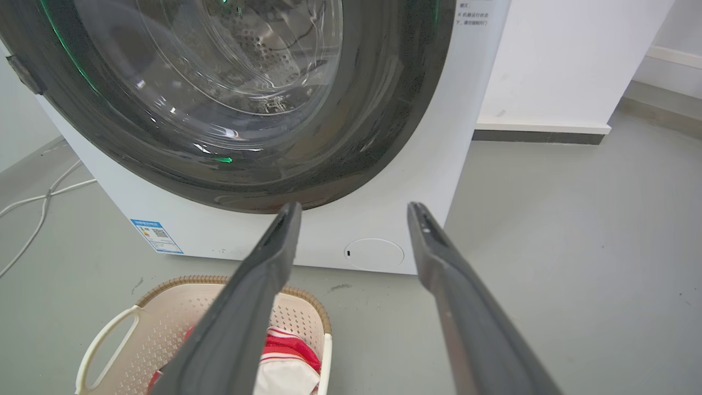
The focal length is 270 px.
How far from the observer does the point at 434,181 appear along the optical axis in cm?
38.7

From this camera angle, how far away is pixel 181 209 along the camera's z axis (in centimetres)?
49.5

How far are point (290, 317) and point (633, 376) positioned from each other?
0.583m

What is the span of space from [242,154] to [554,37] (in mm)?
893

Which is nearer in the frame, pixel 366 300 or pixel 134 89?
pixel 134 89

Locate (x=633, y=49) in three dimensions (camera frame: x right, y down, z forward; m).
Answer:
(0.814, -0.411, 0.717)

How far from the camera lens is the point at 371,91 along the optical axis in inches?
11.20

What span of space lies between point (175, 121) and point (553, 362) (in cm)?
71.0

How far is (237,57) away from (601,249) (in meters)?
0.828

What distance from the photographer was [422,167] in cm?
37.1

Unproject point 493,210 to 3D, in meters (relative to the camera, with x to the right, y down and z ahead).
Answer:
(0.383, 0.043, 0.706)

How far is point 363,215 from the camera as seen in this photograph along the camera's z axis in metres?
0.450

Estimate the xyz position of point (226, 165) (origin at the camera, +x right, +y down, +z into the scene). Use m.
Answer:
(-0.174, -0.042, 0.389)

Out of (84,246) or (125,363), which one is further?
(84,246)

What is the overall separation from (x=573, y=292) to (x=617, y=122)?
0.911 m

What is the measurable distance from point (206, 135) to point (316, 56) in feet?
0.628

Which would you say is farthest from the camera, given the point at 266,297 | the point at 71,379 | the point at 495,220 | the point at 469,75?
the point at 495,220

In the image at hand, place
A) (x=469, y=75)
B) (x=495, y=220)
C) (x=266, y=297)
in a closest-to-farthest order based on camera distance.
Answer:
(x=266, y=297), (x=469, y=75), (x=495, y=220)

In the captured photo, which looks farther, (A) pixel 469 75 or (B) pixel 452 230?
(B) pixel 452 230

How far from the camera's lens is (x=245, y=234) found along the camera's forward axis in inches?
20.68

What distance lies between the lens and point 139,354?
39.5 centimetres

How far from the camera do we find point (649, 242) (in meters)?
0.602

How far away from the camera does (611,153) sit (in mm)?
865
